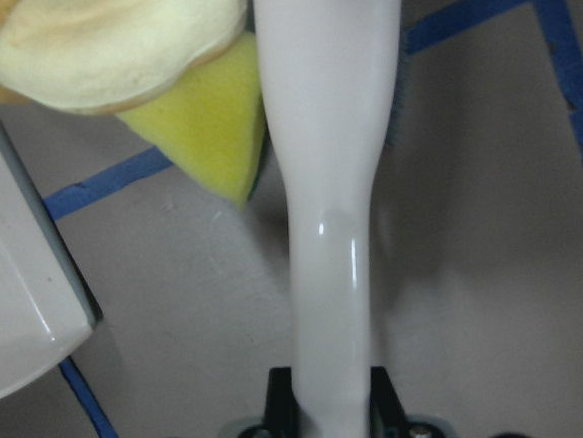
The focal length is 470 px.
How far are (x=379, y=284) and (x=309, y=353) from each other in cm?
6.2

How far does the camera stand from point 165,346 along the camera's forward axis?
20.8 cm

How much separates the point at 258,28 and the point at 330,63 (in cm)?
2.6

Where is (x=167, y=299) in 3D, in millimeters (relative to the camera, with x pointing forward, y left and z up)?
(203, 54, -35)

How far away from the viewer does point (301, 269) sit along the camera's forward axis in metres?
0.138

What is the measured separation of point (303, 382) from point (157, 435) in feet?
0.394

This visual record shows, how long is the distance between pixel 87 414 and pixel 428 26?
22.5 centimetres

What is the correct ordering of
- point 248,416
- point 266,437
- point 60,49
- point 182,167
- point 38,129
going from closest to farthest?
1. point 266,437
2. point 60,49
3. point 182,167
4. point 38,129
5. point 248,416

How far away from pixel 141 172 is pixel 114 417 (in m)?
0.120

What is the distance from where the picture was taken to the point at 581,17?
15.8 cm

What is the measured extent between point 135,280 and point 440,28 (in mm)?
156

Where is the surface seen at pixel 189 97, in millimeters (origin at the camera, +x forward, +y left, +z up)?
(155, 33, 40)

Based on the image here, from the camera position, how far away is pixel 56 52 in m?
0.134

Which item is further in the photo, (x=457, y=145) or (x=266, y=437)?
(x=457, y=145)

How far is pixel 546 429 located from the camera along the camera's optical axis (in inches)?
7.68

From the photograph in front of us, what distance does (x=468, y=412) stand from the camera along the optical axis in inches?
7.78

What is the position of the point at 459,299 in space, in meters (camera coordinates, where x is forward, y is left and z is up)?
(0.187, -0.067, -0.032)

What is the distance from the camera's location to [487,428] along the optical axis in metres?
0.198

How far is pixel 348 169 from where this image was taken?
0.133 metres

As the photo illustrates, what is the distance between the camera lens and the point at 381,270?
18.8cm

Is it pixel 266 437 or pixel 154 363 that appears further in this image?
pixel 154 363

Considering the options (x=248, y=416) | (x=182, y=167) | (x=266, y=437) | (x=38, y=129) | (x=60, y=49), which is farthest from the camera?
(x=248, y=416)

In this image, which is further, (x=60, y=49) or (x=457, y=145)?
(x=457, y=145)
